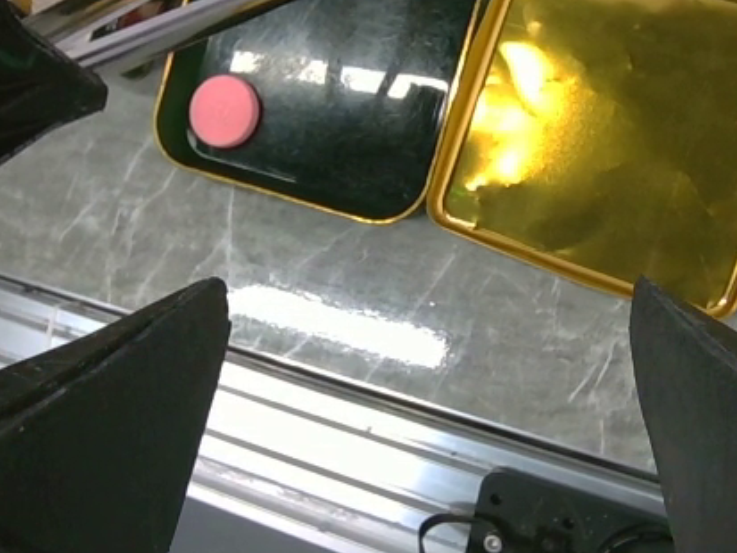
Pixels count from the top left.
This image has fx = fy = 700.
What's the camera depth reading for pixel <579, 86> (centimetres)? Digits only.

36.8

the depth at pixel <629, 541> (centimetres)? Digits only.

35.3

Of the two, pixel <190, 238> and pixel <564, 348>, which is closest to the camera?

pixel <564, 348>

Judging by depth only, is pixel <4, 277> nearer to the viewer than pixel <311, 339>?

No.

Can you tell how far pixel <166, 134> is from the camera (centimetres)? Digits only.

44.0

